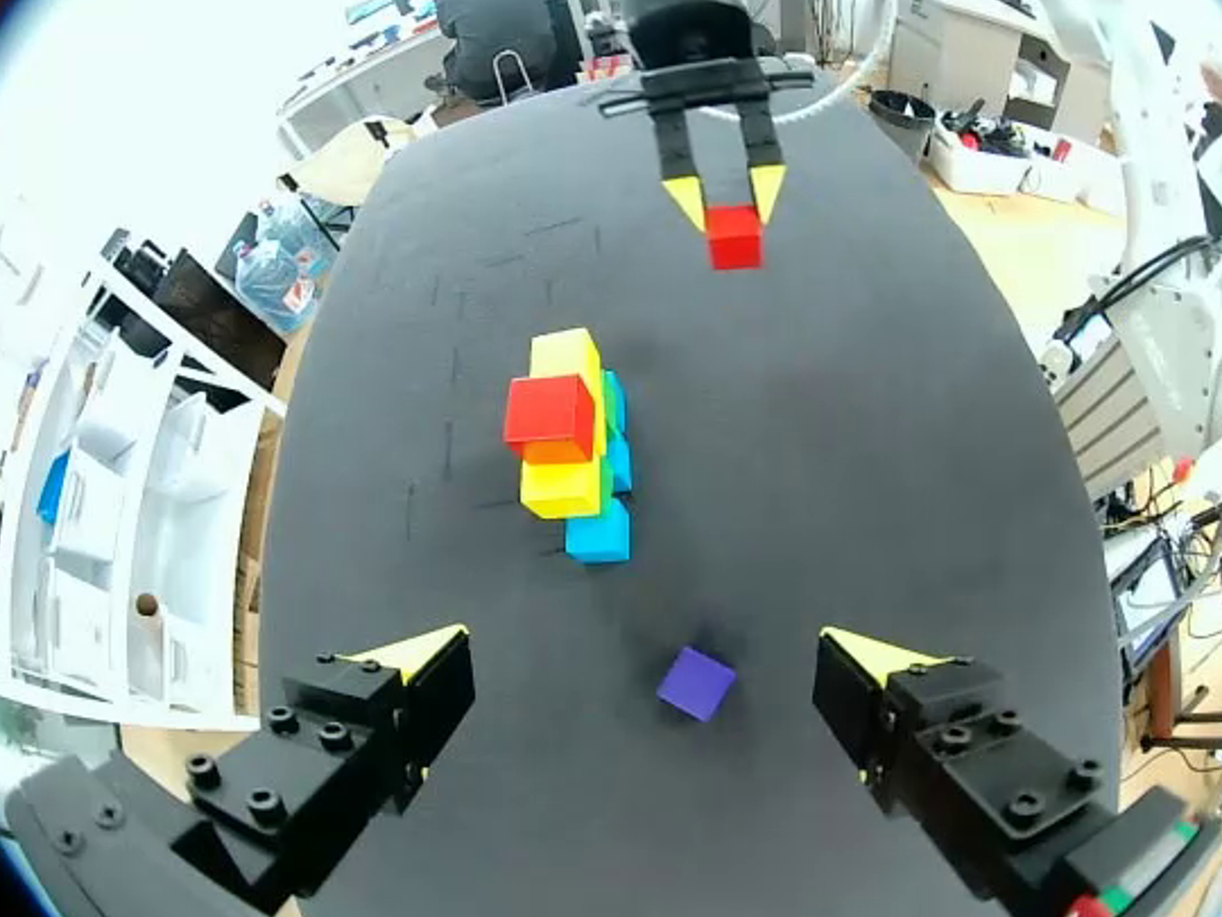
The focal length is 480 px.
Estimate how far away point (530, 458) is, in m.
0.20
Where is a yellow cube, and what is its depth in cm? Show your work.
Pixel: (553, 490)
Endpoints: (520, 491), (599, 485)
Apparent size = sqrt((599 - 520)^2 + (491 - 485)^2) = 79 px
Actual size ≈ 3.6 cm
Distance from the camera = focal length * actual size / apparent size = 480 * 3.6 / 79 = 21.9 cm
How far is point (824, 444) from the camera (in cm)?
28.6
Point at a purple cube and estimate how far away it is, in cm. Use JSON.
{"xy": [698, 682], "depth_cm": 21.9}
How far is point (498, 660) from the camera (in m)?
0.27
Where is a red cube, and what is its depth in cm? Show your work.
Pixel: (553, 410)
Endpoints: (549, 376), (549, 463)
Apparent size = 463 - 376 = 87 px
Actual size ≈ 3.6 cm
Distance from the camera = focal length * actual size / apparent size = 480 * 3.6 / 87 = 19.9 cm
